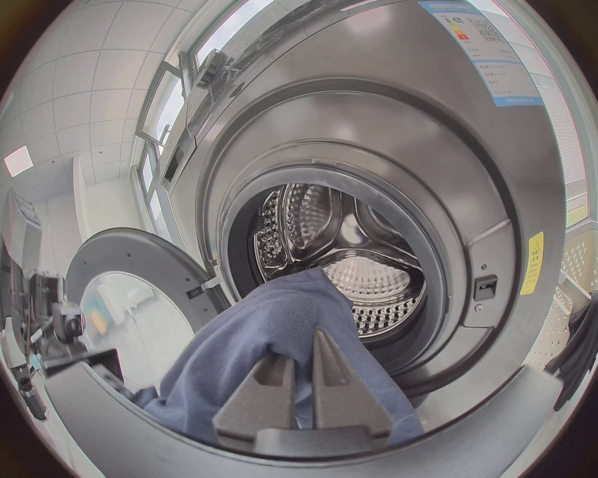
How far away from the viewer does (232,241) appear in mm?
244

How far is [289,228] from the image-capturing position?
1.793 feet

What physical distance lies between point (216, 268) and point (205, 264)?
1.38 inches

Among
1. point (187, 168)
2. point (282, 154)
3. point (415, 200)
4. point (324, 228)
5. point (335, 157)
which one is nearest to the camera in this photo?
point (415, 200)

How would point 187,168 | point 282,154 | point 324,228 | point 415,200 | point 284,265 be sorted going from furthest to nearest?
point 284,265 > point 324,228 > point 187,168 > point 282,154 > point 415,200

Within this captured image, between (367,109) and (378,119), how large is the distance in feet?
0.04

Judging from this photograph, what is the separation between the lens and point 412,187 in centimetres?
10.1

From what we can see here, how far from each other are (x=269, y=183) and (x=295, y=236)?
1.282ft

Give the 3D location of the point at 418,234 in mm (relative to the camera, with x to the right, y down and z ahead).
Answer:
(92, -3, 106)

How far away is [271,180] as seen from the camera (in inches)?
6.22

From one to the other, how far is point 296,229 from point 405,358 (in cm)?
45.3

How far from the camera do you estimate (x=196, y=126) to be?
7.04 inches

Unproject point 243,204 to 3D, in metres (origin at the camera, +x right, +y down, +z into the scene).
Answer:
(-0.068, -0.042, 0.190)

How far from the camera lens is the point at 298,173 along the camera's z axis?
140 mm

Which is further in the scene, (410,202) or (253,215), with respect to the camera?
(253,215)

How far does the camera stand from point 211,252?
290 millimetres

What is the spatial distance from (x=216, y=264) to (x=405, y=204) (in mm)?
318

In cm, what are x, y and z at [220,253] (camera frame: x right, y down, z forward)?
(-13.5, 2.6, 26.3)

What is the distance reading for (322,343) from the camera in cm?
6.8

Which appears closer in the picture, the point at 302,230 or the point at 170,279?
the point at 170,279

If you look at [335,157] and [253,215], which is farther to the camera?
[253,215]

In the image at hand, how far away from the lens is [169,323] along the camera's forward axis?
23.1 cm
